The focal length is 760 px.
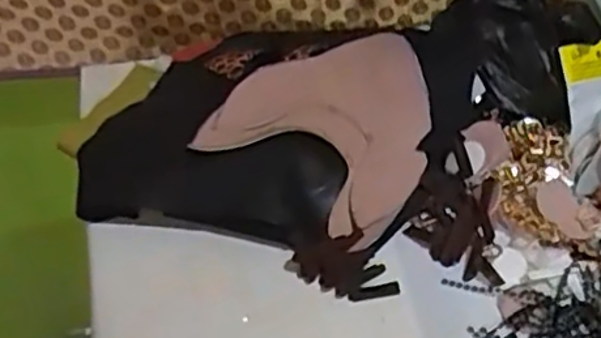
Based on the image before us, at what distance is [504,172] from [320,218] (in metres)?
0.149

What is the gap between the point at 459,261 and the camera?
56.4 cm

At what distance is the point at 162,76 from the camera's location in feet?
2.165

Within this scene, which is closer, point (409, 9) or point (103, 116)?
point (103, 116)

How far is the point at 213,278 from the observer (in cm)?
54.8

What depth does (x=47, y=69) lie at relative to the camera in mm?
804

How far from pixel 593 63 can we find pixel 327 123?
21.5 cm

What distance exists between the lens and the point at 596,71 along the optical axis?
0.592 metres

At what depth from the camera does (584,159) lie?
1.886 feet

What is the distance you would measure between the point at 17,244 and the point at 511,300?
0.734 metres

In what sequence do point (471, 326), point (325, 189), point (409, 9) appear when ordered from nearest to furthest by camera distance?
point (471, 326), point (325, 189), point (409, 9)

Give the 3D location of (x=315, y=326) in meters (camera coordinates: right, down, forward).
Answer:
(0.011, 0.113, 0.535)

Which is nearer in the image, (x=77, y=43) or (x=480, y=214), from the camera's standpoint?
(x=480, y=214)

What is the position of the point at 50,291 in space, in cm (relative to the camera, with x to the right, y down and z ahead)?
(-35.7, 17.6, 108.9)

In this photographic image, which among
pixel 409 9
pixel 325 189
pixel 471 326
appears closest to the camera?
pixel 471 326

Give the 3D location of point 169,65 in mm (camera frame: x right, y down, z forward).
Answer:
(-113, -89, 668)

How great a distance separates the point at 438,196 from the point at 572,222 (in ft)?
0.338

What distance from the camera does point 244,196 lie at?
57.5 centimetres

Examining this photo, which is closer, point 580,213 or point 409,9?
point 580,213

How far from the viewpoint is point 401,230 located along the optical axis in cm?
57.7

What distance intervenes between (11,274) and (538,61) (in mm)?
792

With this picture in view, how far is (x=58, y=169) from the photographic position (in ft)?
3.159

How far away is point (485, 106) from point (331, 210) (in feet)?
0.522
